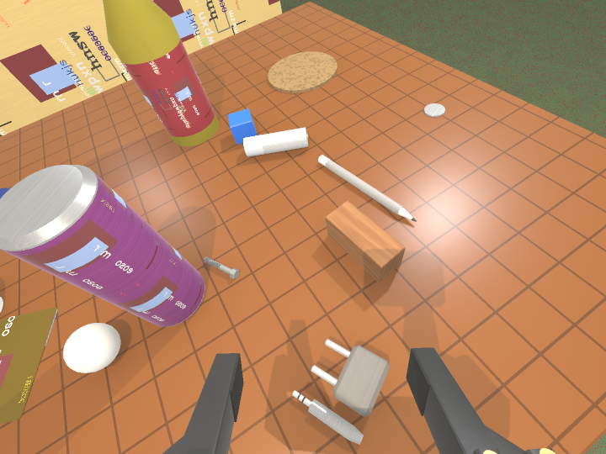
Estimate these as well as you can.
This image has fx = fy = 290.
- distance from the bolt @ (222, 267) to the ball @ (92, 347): 10.4 cm
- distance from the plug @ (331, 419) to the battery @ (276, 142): 25.5 cm
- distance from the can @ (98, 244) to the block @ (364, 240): 16.7 cm
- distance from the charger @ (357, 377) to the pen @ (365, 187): 16.4 cm
